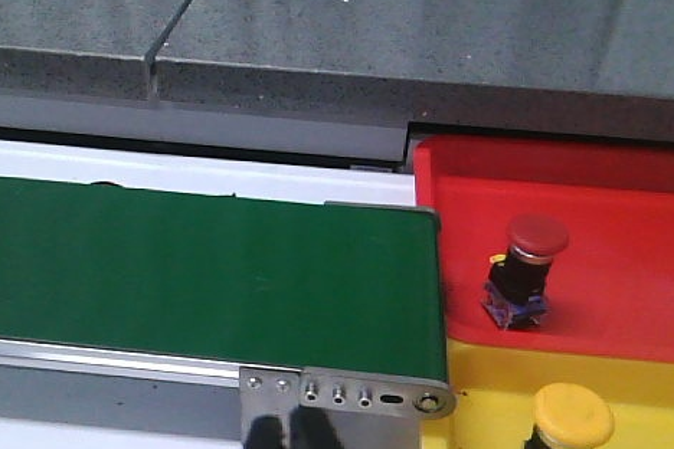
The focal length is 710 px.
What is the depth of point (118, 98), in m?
0.62
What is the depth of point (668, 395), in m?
0.43
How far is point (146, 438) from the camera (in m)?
0.42
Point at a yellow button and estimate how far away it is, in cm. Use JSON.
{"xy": [572, 415], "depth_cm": 34.3}
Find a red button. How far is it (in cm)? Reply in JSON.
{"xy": [535, 233], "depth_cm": 44.6}
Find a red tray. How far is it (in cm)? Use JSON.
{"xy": [647, 284], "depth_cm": 52.5}
